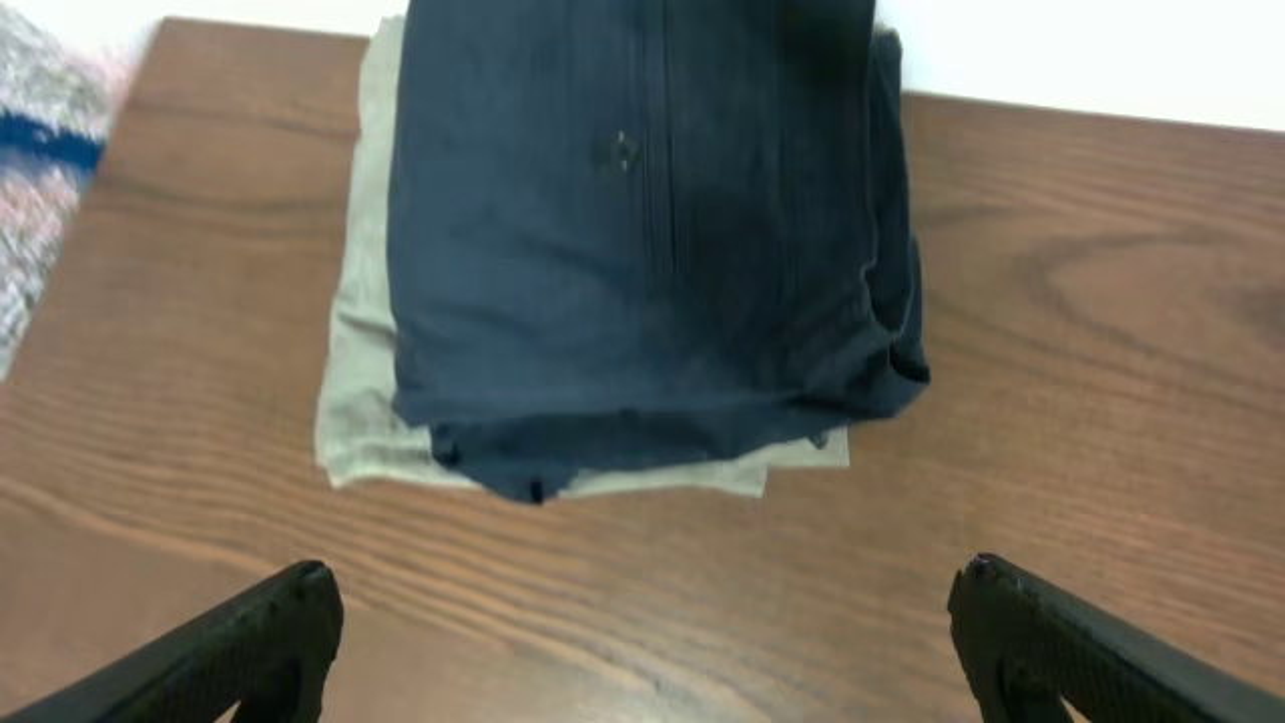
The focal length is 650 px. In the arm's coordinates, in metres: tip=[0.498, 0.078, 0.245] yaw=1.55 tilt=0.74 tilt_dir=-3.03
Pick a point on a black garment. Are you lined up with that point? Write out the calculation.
Black garment: at (653, 254)
Where the gripper would land if lowered vertically: (700, 561)
Offset right in the image ≈ -0.017 m
Offset up in the image ≈ 0.134 m
Image right, in the arm's axes = (cos(yaw), sin(yaw)) = (cos(1.55), sin(1.55)) = (0.021, 1.000)
Image up, in the arm's axes = (-sin(yaw), cos(yaw)) = (-1.000, 0.021)
Move = offset right × image right + offset up × image up = -0.017 × (0.021, 1.000) + 0.134 × (-1.000, 0.021) = (-0.134, -0.014) m
New position = tip + move = (0.498, 0.078) + (-0.134, -0.014) = (0.364, 0.064) m
Distance to move = √((-0.134)² + (-0.014)²) = 0.135 m
Lined up (within 0.02 m)? 0.135 ≥ 0.02, so no
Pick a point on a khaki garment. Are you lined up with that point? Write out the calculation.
Khaki garment: at (372, 448)
Where the gripper would land if lowered vertically: (700, 561)
Offset right in the image ≈ -0.168 m
Offset up in the image ≈ 0.055 m
Image right, in the arm's axes = (cos(yaw), sin(yaw)) = (cos(1.55), sin(1.55)) = (0.021, 1.000)
Image up, in the arm's axes = (-sin(yaw), cos(yaw)) = (-1.000, 0.021)
Move = offset right × image right + offset up × image up = -0.168 × (0.021, 1.000) + 0.055 × (-1.000, 0.021) = (-0.059, -0.167) m
New position = tip + move = (0.498, 0.078) + (-0.059, -0.167) = (0.439, -0.089) m
Distance to move = √((-0.059)² + (-0.167)²) = 0.177 m
Lined up (within 0.02 m)? 0.177 ≥ 0.02, so no
